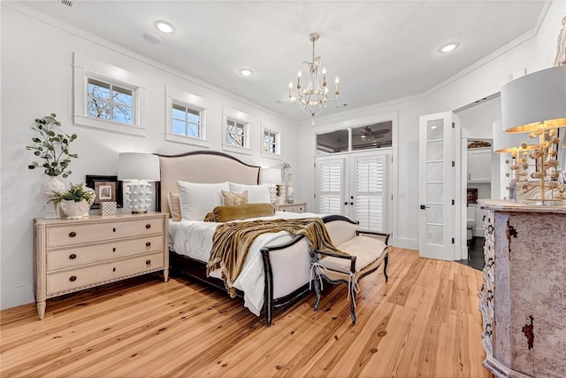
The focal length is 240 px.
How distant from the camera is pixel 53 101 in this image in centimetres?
260

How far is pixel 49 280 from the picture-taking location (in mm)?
2121

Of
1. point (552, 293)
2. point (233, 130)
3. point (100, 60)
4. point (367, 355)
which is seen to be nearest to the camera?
point (552, 293)

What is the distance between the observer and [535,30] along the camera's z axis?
8.78 ft

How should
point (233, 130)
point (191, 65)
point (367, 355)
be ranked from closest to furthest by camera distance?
point (367, 355) → point (191, 65) → point (233, 130)

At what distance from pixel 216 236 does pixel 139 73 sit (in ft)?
8.67

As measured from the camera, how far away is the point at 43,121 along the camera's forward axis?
2492 millimetres

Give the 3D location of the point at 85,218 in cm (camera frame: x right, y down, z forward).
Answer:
(-203, 30, 241)

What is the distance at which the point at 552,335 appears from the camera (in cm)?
124

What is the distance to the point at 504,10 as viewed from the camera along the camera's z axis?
2.44 metres

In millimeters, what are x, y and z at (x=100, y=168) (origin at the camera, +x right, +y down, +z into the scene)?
(-2280, -254, 2938)

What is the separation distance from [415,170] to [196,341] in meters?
4.67

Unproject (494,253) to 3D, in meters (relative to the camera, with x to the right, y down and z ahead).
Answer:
(1.27, 0.39, 1.41)

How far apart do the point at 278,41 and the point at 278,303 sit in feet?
9.75

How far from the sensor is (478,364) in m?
1.55

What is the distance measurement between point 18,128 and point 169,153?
1.58 meters

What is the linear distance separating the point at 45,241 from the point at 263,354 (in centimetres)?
214

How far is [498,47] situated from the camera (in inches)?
122

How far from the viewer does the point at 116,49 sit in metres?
3.07

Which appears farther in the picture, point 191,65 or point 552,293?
point 191,65

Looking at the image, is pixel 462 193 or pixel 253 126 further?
pixel 253 126

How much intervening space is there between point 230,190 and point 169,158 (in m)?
1.03
